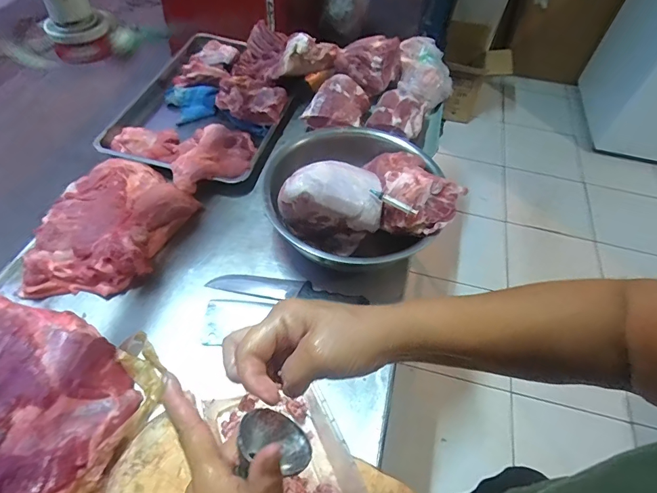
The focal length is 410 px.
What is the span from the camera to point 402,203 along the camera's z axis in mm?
716

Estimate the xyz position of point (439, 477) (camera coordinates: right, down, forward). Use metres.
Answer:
(0.341, 0.707, 1.261)

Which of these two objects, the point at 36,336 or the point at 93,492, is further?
the point at 36,336

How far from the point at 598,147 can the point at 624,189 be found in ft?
0.91

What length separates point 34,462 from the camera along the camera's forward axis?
0.56m

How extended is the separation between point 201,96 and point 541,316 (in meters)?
1.06

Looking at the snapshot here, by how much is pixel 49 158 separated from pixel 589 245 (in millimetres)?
2502

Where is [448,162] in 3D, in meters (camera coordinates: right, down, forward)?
(0.594, -0.416, 2.049)

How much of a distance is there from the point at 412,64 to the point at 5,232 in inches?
72.59

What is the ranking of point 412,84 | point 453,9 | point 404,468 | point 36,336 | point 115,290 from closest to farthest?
point 36,336 < point 115,290 < point 412,84 < point 404,468 < point 453,9

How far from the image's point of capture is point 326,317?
293 millimetres

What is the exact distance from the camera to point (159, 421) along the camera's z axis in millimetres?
581

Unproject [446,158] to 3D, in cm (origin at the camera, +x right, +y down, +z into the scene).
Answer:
(59.2, -44.3, 206.5)

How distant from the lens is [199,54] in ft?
4.07

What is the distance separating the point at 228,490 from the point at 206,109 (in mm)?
1055

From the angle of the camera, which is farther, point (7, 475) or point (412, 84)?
point (412, 84)

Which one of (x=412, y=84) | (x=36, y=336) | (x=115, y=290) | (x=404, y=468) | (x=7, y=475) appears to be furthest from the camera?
(x=404, y=468)

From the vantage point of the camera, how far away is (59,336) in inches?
26.75

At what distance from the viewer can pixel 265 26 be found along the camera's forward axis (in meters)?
1.22

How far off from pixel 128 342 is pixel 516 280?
1.51 metres

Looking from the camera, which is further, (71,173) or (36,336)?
(71,173)

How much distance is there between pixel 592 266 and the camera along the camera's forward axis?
5.915ft

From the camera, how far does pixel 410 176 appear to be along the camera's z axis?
30.12 inches
